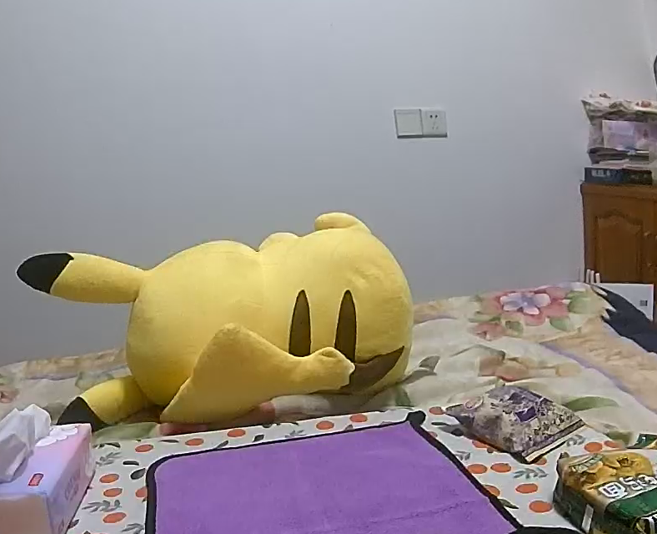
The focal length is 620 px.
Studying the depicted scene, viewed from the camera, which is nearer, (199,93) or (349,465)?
(349,465)

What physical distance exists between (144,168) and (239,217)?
1.047 ft

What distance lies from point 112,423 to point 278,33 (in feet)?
4.63

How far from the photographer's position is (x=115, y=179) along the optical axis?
1.76 metres

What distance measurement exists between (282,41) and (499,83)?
0.72 m

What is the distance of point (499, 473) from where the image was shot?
0.55m

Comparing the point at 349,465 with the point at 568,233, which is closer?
the point at 349,465

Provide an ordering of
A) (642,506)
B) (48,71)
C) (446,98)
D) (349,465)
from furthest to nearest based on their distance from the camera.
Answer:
(446,98) > (48,71) > (349,465) > (642,506)

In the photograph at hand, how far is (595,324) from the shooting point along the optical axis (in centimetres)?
109.2

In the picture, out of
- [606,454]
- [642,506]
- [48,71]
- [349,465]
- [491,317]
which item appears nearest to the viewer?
[642,506]

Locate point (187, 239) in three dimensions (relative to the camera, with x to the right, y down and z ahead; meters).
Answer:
(-0.416, -0.088, 1.824)

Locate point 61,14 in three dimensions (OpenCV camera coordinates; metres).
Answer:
(-0.759, -0.811, 1.669)

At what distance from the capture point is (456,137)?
6.484 ft

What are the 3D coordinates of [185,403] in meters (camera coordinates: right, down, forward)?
(-0.171, 0.162, 0.717)

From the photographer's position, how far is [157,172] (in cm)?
178.5

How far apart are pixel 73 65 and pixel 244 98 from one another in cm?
52.2

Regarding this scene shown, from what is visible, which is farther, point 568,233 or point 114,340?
point 568,233

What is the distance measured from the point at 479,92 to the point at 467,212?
40.8cm

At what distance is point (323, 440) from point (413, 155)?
4.730 ft

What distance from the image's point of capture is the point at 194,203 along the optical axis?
1820mm

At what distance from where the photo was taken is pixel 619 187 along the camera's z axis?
1.87m

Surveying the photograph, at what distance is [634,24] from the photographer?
81.63 inches

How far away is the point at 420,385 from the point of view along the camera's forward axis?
861 millimetres
